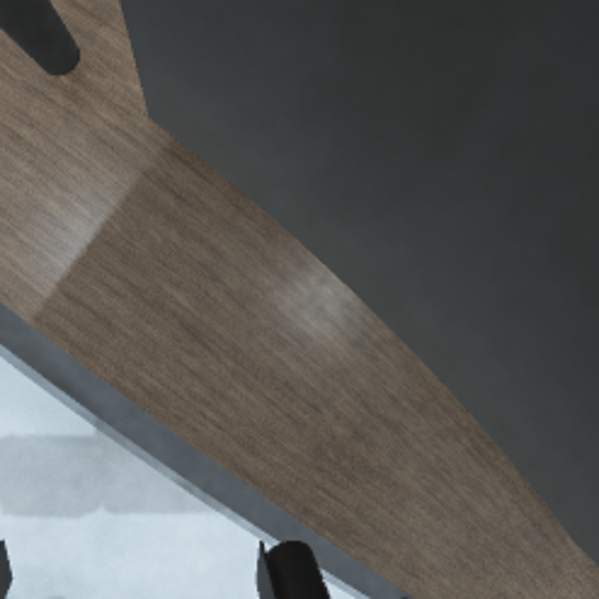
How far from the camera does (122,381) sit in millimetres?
1050

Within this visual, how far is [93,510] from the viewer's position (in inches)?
4.94

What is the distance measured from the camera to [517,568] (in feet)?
5.006

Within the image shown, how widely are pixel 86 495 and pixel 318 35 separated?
0.226 meters

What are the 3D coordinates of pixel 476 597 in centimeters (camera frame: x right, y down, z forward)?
(70.0, 100.8, 150.7)

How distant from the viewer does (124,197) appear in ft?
3.207

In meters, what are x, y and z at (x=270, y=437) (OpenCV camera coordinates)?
(-0.063, 0.328, 1.166)

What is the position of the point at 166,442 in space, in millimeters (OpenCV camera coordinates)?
(-40, 44, 144)

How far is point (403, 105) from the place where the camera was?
0.781ft

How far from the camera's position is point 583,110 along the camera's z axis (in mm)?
143

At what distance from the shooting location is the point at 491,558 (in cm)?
147.1

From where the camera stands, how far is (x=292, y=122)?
0.389 metres

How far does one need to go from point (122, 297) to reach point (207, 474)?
936mm

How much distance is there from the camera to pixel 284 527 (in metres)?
0.159
